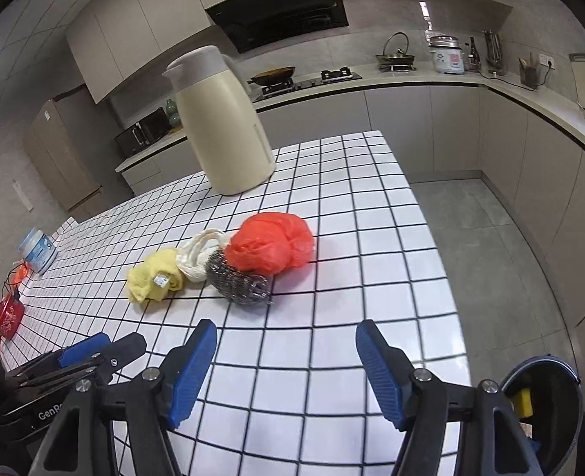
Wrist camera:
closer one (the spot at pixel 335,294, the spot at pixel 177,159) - The spot at pixel 335,294
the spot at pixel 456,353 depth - 0.149 m
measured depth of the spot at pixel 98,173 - 1.715 m
